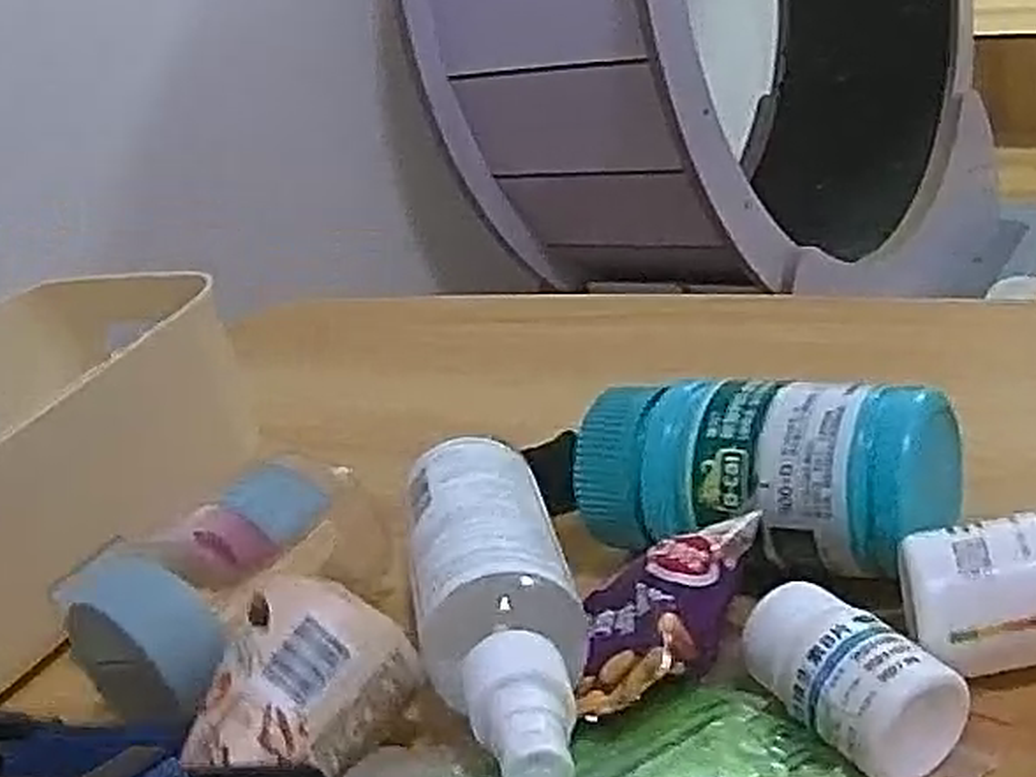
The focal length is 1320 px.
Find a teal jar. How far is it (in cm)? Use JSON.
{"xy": [844, 474], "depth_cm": 29.4}
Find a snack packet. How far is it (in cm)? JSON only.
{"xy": [659, 617], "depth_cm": 28.2}
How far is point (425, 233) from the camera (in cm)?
140.6
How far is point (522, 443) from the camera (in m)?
0.424
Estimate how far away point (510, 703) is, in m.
0.258
